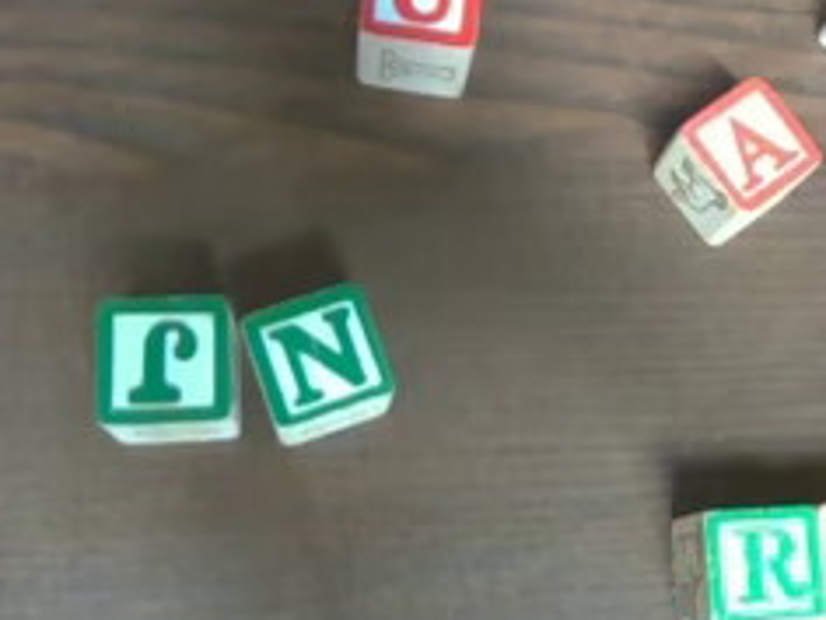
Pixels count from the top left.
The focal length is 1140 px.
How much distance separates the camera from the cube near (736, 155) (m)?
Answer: 0.299 meters.
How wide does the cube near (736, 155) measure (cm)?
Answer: 4.0 centimeters.
